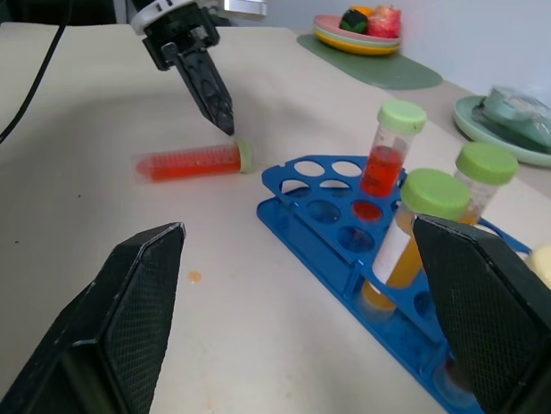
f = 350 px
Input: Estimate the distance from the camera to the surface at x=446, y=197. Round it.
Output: 18 cm.
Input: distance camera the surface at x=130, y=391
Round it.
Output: 6 cm.
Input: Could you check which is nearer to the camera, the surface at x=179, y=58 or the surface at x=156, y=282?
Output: The surface at x=156, y=282.
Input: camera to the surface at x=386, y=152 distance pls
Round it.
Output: 28 cm.
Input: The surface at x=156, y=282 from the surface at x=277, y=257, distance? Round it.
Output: 22 cm.
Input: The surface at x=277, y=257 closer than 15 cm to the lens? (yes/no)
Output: No.
